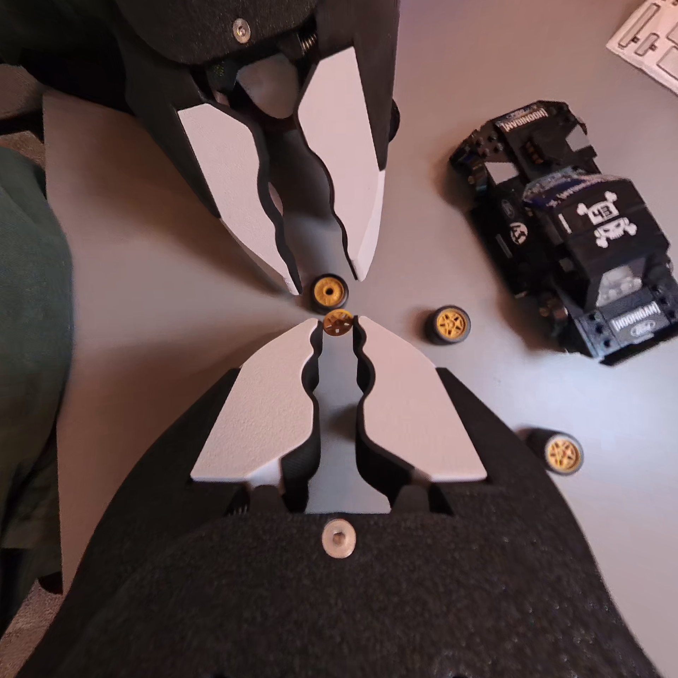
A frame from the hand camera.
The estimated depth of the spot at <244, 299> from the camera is 7.3 inches.
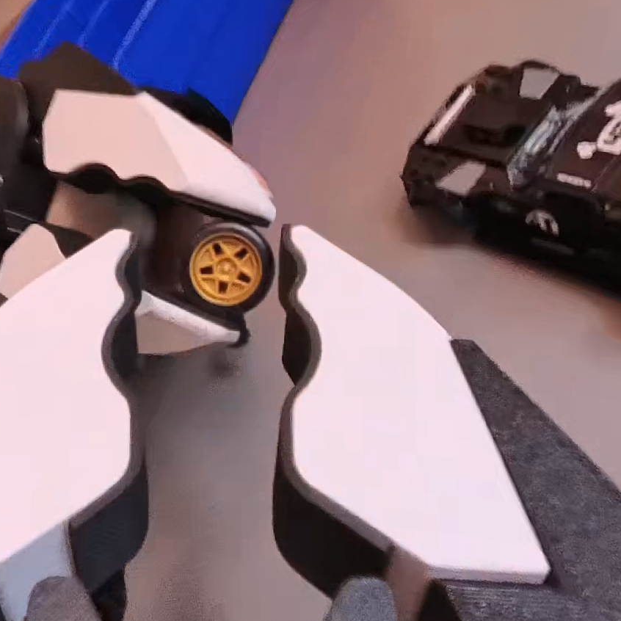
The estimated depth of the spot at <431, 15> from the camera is 13.9 inches.
